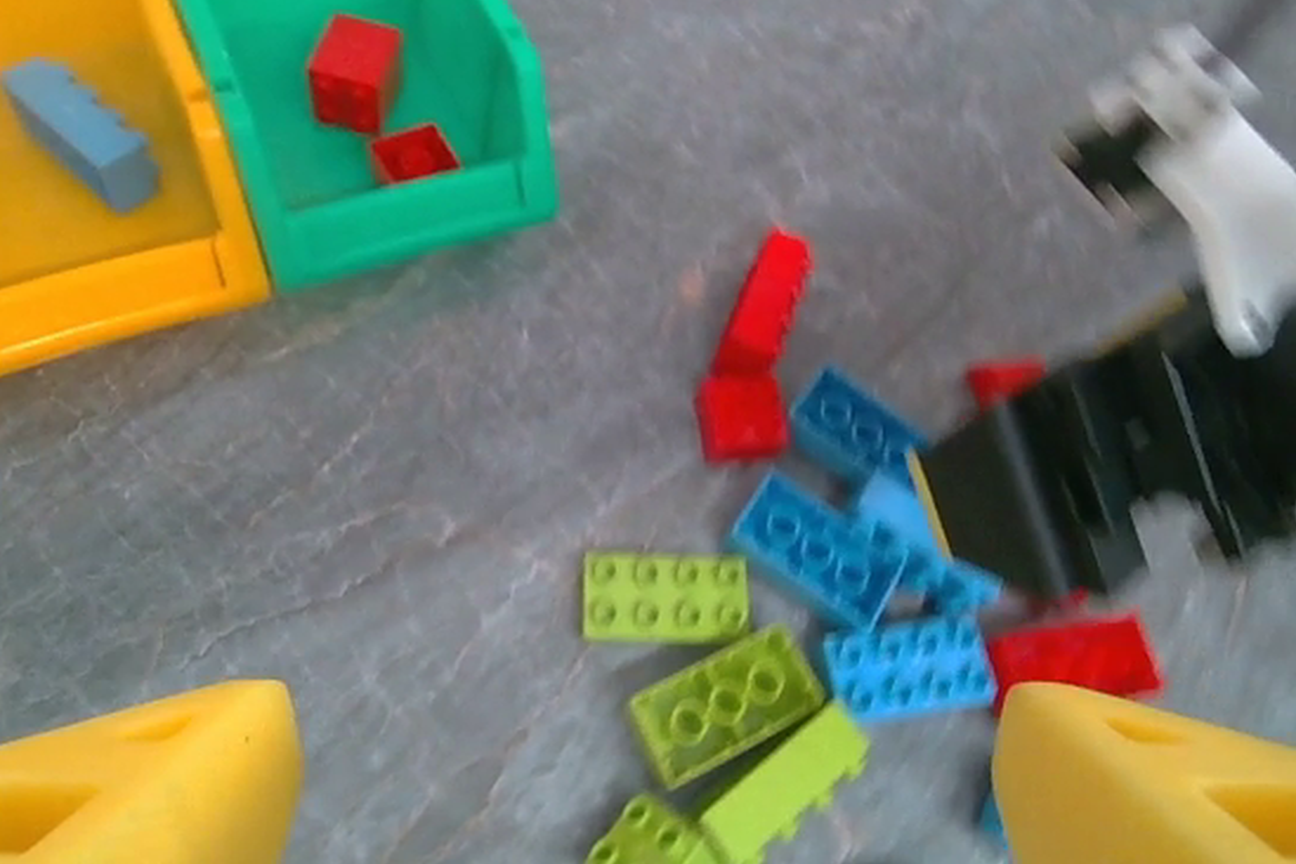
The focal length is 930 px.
### need width of the small blue lego seen at (60,112)
In inches, please. Answer in JSON.
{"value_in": 1.1}

### The small blue lego seen at (60,112) is how far from the lime green studded plastic brick seen at (751,690), in inches? Answer in JSON.
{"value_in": 13.8}

### Could you tell me how long the lime green studded plastic brick seen at (751,690) is in the real world, in inches? Answer in JSON.
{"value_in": 2.6}

